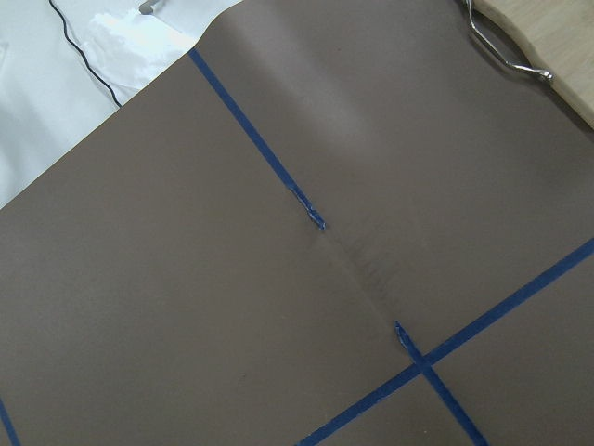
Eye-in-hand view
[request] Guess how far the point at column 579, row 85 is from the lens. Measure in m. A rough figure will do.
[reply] About 0.36 m
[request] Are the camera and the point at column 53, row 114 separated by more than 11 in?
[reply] Yes
